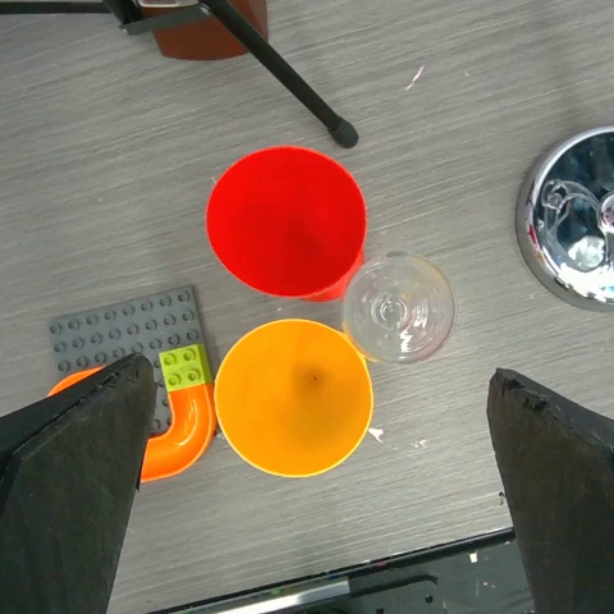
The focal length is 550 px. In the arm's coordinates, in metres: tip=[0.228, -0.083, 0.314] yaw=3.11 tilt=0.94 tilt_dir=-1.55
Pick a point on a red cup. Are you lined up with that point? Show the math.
Red cup: pixel (287, 211)
Going straight down, the gripper lands at: (345, 359)
Error right in the picture ≈ -0.041 m
Error up in the picture ≈ 0.096 m
Picture right, in the arm's axes = (cos(yaw), sin(yaw)) = (cos(3.11), sin(3.11)) = (-1.000, 0.032)
Picture up, in the arm's axes = (-sin(yaw), cos(yaw)) = (-0.032, -1.000)
Move = error right · picture right + error up · picture up = -0.041 · (-1.000, 0.032) + 0.096 · (-0.032, -1.000) = (0.038, -0.097) m
Goal = tip + move = (0.228, -0.083) + (0.038, -0.097) = (0.266, -0.180) m
Length of the move = √(0.038² + (-0.097)²) = 0.104 m
Lined up (within 0.02 m)? 0.104 ≥ 0.02, so no
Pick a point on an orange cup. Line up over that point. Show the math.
Orange cup: pixel (294, 399)
Going straight down, the gripper lands at: (345, 359)
Error right in the picture ≈ -0.032 m
Error up in the picture ≈ -0.025 m
Picture right, in the arm's axes = (cos(yaw), sin(yaw)) = (cos(3.11), sin(3.11)) = (-1.000, 0.032)
Picture up, in the arm's axes = (-sin(yaw), cos(yaw)) = (-0.032, -1.000)
Move = error right · picture right + error up · picture up = -0.032 · (-1.000, 0.032) + (-0.025) · (-0.032, -1.000) = (0.033, 0.024) m
Goal = tip + move = (0.228, -0.083) + (0.033, 0.024) = (0.261, -0.059) m
Length of the move = √(0.033² + 0.024²) = 0.041 m
Lined up to begin with (within 0.02 m)? 0.041 ≥ 0.02, so no
